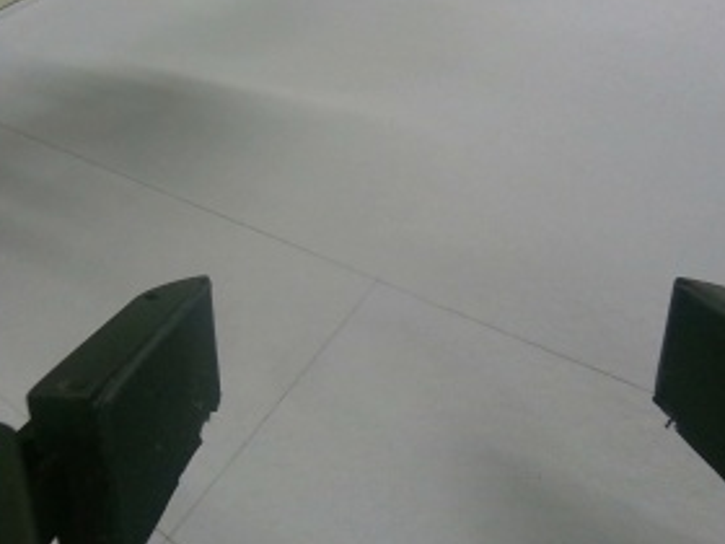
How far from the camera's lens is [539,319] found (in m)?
0.16

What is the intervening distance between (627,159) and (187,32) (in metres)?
0.26

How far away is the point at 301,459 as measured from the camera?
147 millimetres

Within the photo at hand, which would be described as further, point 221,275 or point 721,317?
point 221,275

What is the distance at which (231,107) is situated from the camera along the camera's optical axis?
271 mm

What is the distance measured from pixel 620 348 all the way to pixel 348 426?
7.7cm

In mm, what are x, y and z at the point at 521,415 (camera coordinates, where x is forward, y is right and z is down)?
(144, 41, 37)

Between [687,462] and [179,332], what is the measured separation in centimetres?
11.9

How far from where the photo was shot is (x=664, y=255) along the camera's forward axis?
170 mm

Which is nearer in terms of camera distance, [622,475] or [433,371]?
[622,475]

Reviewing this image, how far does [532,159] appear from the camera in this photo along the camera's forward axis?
0.21 m

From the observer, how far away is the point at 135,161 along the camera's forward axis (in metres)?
0.25

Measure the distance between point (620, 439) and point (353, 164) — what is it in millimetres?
140

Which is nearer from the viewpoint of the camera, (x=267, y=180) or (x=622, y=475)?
(x=622, y=475)

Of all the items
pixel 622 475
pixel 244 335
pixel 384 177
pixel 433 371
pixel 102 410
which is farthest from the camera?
pixel 384 177

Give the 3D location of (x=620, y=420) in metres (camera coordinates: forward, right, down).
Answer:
(0.138, 0.065, 0.038)

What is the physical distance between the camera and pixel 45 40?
0.36m

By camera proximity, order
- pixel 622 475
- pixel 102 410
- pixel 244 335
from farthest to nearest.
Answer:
pixel 244 335 → pixel 622 475 → pixel 102 410

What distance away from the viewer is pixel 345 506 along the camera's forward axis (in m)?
0.14

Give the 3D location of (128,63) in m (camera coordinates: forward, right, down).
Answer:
(0.322, -0.131, -0.117)

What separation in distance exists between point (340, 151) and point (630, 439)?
15.3 cm

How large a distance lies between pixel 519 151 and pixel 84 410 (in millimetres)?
185

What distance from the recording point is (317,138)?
0.793 ft
